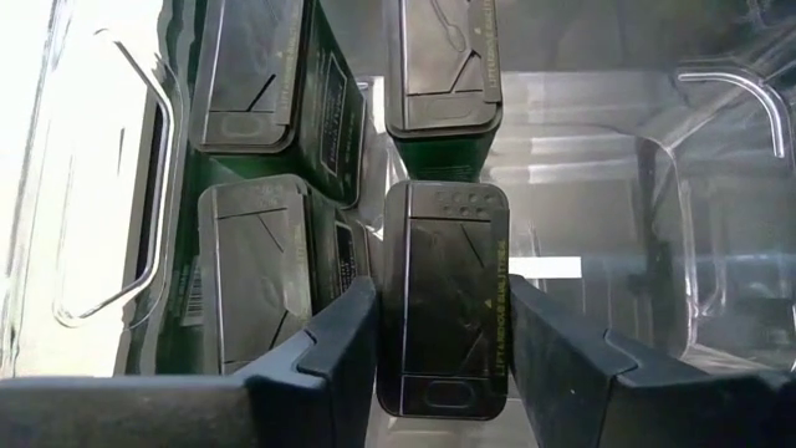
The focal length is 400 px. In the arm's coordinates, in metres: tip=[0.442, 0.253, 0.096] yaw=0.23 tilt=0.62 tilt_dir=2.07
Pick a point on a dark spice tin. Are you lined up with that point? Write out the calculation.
Dark spice tin: at (444, 305)
Spot straight below the gripper: (438, 298)
Offset right in the image ≈ 0.002 m
Offset up in the image ≈ -0.003 m
Image right, in the arm's axes = (cos(yaw), sin(yaw)) = (cos(0.23), sin(0.23)) = (0.974, 0.228)
Image up, in the arm's axes = (-sin(yaw), cos(yaw)) = (-0.228, 0.974)
Move = offset right × image right + offset up × image up = 0.002 × (0.974, 0.228) + (-0.003) × (-0.228, 0.974) = (0.003, -0.002) m
Target = tip + move = (0.442, 0.253) + (0.003, -0.002) = (0.445, 0.251) m
Distance to move = √(0.003² + (-0.002)²) = 0.004 m
Lined up (within 0.02 m)? 0.004 < 0.02, so yes
